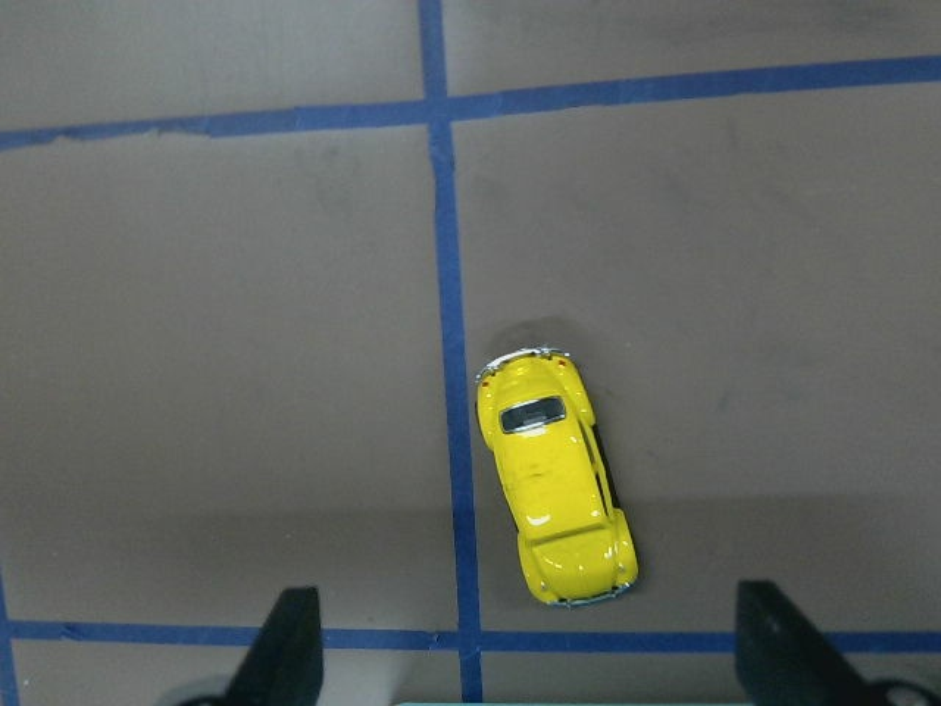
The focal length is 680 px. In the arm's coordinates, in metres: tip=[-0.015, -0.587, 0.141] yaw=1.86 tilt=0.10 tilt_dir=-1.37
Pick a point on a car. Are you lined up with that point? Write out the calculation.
Car: at (534, 405)
Going straight down, the gripper lands at: (532, 479)
Error right in the image ≈ 0.001 m
Error up in the image ≈ 0.028 m
Image right, in the arm's axes = (cos(yaw), sin(yaw)) = (cos(1.86), sin(1.86)) = (-0.285, 0.958)
Image up, in the arm's axes = (-sin(yaw), cos(yaw)) = (-0.958, -0.285)
Move = error right · image right + error up · image up = 0.001 · (-0.285, 0.958) + 0.028 · (-0.958, -0.285) = (-0.027, -0.007) m
New position = tip + move = (-0.015, -0.587) + (-0.027, -0.007) = (-0.042, -0.594) m
Length of the move = √((-0.027)² + (-0.007)²) = 0.028 m
Lined up (within 0.02 m)? 0.028 ≥ 0.02, so no
